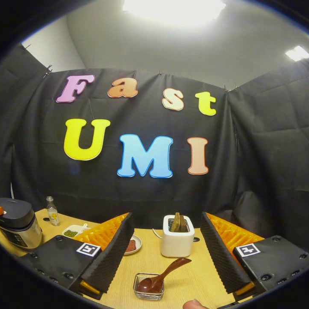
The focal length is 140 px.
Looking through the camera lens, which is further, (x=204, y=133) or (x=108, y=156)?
(x=204, y=133)

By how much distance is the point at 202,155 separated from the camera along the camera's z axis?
0.991 metres

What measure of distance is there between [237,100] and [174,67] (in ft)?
4.395

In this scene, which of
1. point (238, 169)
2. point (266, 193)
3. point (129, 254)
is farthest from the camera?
point (238, 169)

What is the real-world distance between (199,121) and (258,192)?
774 millimetres

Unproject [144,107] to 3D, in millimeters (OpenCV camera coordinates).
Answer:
(-79, -406, 989)

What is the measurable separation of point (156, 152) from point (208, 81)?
172.8cm

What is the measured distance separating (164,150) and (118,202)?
1.721 feet

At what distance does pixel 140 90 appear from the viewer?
100.8cm

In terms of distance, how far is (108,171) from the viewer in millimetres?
879

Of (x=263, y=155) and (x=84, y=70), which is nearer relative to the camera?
(x=263, y=155)

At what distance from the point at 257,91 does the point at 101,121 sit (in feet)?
4.047

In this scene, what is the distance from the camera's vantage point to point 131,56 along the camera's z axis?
174.2 cm

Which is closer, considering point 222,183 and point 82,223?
point 82,223

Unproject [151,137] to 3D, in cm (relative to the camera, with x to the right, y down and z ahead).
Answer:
(-2.4, -13.5, 96.0)

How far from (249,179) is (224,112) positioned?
0.722 meters

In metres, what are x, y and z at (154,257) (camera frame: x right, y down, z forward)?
(-0.018, 0.504, 0.438)

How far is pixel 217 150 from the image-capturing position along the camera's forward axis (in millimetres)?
1010

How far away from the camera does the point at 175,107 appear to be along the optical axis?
3.400 feet

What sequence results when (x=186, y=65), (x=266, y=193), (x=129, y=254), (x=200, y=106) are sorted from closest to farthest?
(x=129, y=254) < (x=266, y=193) < (x=200, y=106) < (x=186, y=65)

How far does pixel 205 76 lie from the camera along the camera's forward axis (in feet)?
5.705

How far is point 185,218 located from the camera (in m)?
0.577

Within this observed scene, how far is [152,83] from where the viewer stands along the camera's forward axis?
3.404ft
